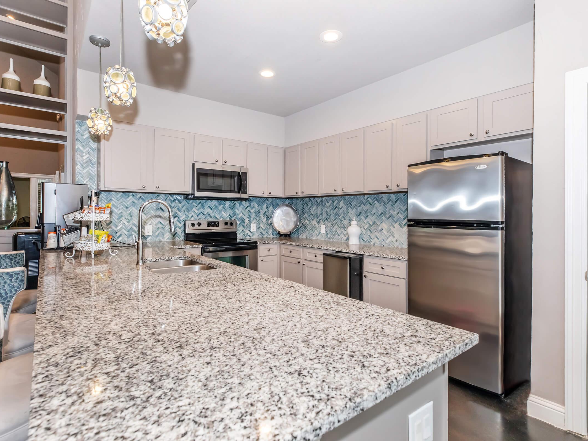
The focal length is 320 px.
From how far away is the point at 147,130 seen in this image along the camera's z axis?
347 cm

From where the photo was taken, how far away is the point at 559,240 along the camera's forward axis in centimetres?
182

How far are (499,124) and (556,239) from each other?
39.0 inches

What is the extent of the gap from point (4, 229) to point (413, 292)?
411cm

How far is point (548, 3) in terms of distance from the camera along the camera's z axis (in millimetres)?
1842

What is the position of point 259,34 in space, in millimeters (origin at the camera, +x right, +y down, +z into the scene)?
(-262, -1428, 2456)

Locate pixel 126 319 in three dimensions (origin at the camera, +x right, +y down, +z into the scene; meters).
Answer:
(-0.52, 0.31, 1.01)

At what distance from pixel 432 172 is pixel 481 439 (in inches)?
66.5

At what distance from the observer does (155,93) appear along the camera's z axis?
355 centimetres

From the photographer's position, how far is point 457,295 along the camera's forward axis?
222 cm

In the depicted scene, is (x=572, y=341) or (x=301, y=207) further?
(x=301, y=207)

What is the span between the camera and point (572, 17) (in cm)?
175

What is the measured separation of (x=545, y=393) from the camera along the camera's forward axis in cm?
188

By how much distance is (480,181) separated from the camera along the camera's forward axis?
209cm

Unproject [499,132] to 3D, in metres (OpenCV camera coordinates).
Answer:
(1.54, -0.66, 2.36)

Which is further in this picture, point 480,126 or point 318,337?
point 480,126

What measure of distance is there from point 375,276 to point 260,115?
2.68 meters

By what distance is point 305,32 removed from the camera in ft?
7.94

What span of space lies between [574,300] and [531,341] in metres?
0.40

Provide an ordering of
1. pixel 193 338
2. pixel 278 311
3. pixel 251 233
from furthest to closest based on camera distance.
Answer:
pixel 251 233 > pixel 278 311 > pixel 193 338

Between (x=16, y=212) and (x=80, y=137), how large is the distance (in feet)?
3.29

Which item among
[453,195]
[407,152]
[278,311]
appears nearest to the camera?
[278,311]

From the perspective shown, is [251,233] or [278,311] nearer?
[278,311]
